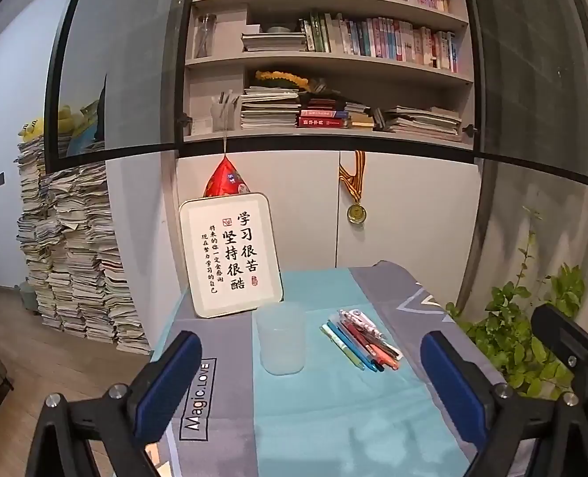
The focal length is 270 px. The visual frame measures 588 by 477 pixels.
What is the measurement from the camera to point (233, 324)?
494mm

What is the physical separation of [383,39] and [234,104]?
59.7cm

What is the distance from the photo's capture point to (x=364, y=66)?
76.6cm

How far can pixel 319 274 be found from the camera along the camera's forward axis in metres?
0.686

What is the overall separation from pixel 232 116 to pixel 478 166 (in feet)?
2.822

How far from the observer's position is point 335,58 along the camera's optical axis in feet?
2.328

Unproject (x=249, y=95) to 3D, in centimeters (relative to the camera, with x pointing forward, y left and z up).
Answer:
(77.7, 14.8, 46.0)

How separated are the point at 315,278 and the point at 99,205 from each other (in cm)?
85.1

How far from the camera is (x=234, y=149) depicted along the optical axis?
791 millimetres

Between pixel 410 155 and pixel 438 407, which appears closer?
pixel 438 407

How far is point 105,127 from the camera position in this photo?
66.7 cm

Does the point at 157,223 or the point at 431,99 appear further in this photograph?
the point at 431,99

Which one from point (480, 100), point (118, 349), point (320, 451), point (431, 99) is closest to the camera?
point (320, 451)

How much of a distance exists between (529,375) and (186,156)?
1193 mm

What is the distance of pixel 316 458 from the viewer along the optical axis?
0.236 meters

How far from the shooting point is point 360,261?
0.895 meters

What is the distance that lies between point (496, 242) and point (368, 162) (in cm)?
58.2

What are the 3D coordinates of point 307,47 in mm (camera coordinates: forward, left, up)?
(792, -34, 689)

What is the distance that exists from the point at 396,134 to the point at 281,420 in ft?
2.697

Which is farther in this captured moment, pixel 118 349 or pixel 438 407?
pixel 118 349

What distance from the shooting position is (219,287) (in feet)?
1.713

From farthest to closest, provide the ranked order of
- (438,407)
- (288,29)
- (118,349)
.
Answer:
(118,349)
(288,29)
(438,407)

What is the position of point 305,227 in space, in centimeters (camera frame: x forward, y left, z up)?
(85.5, -3.6, 3.6)
